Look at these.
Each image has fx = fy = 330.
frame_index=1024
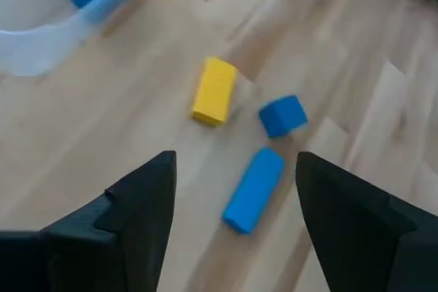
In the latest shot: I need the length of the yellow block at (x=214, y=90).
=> 6.5 centimeters
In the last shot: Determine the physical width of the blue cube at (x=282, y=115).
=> 4.1 centimeters
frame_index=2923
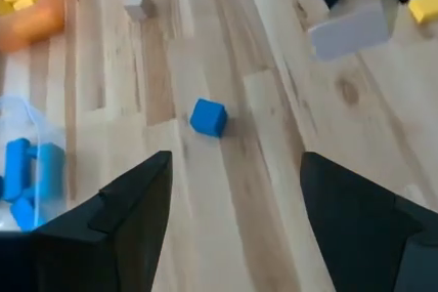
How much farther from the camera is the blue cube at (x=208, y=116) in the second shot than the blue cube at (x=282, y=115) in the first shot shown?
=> 5.3 centimeters
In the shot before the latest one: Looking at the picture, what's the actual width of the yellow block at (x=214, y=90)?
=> 3.4 centimeters
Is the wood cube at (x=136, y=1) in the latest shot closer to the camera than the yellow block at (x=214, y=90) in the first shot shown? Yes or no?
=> no
